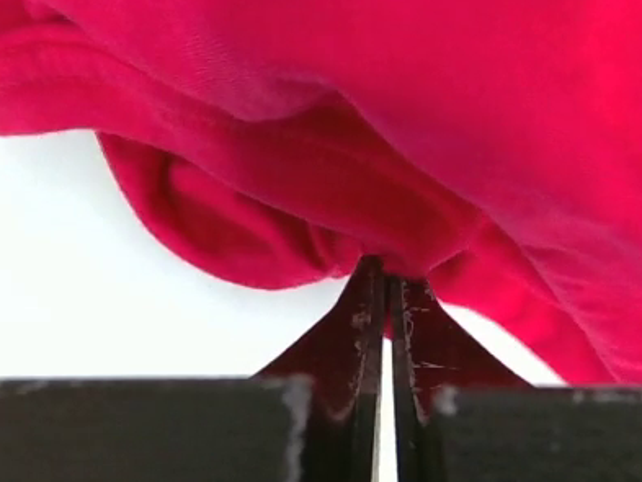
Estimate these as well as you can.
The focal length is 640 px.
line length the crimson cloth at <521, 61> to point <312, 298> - 9.9 cm
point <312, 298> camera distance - 18.8 cm
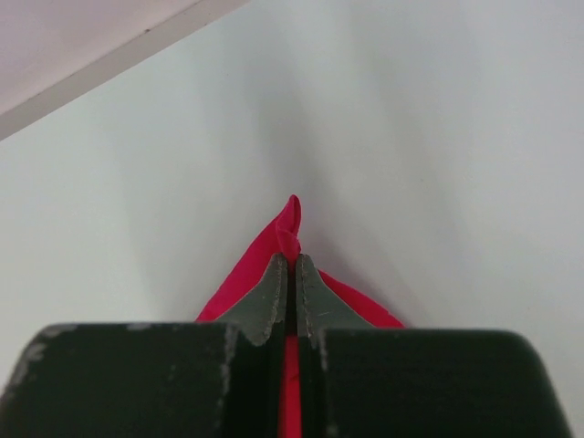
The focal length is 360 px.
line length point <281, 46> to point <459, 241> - 15.0 cm
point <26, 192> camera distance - 26.1 cm
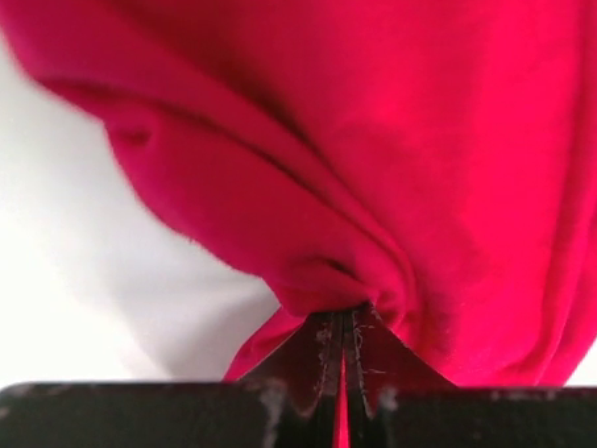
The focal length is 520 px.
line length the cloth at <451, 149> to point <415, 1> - 3.4 cm
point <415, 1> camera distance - 9.9 cm
